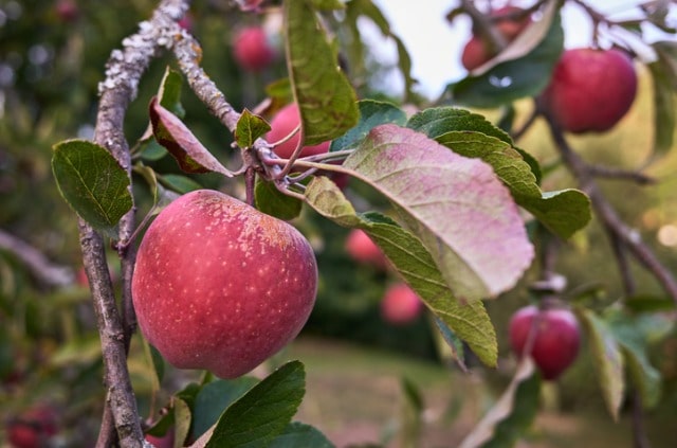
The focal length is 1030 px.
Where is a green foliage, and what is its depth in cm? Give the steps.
Location: (92, 183)
Edges: (63, 142), (115, 237)
Size in the image = sqrt((115 - 63)**2 + (237 - 142)**2) = 108 px
Actual size ~ 4.5 cm
Depth = focal length * actual size / size in the image = 1030 * 4.5 / 108 = 42.9 cm
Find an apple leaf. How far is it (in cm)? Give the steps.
Location: (412, 268)
Edges: (314, 179), (496, 348)
Size in the image = sqrt((496 - 314)**2 + (348 - 179)**2) = 248 px
Actual size ~ 9.6 cm
Depth = focal length * actual size / size in the image = 1030 * 9.6 / 248 = 39.9 cm
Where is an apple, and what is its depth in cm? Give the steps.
Location: (222, 283)
Edges: (138, 262), (311, 306)
Size in the image = sqrt((311 - 138)**2 + (306 - 262)**2) = 179 px
Actual size ~ 7.5 cm
Depth = focal length * actual size / size in the image = 1030 * 7.5 / 179 = 43.2 cm
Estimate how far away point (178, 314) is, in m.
0.427
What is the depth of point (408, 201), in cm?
37.6
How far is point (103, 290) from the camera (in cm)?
42.0
